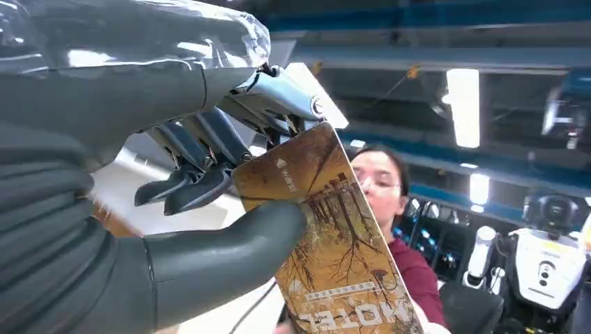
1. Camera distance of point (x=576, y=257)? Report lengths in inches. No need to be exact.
about 53 inches
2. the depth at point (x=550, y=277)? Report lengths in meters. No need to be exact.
about 1.37 meters
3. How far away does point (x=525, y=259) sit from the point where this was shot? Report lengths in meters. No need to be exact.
about 1.43 meters
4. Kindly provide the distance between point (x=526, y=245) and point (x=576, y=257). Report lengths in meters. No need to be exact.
about 0.19 meters
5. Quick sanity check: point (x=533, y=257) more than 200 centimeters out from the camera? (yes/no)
no
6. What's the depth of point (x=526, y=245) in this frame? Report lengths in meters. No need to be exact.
about 1.45 meters
